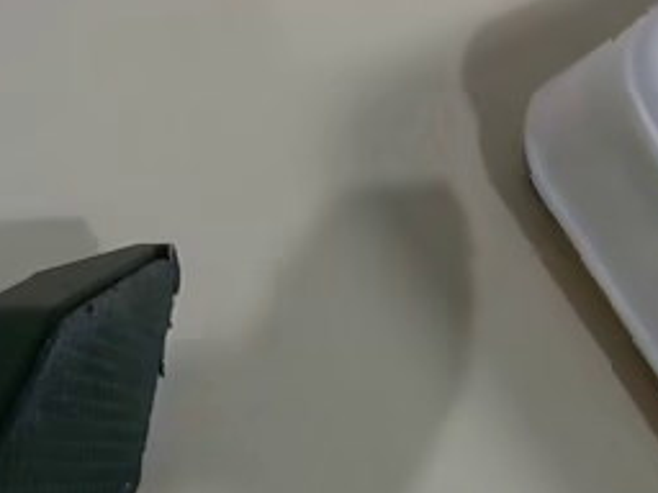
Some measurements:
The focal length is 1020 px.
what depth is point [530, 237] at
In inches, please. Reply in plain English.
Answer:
In camera coordinates, point [530, 237] has a depth of 6.4in.
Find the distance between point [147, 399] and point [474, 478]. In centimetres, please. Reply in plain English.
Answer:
In the real scene, point [147, 399] and point [474, 478] are separated by 6.1cm, point to point.
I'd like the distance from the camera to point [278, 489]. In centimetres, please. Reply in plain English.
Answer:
The distance between the lens and point [278, 489] is 12.6cm.
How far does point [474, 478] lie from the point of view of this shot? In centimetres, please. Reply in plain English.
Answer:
Relative to the camera, point [474, 478] sits at a depth of 14.3cm.
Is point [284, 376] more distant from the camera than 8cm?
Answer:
yep
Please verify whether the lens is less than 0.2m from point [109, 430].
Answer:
yep
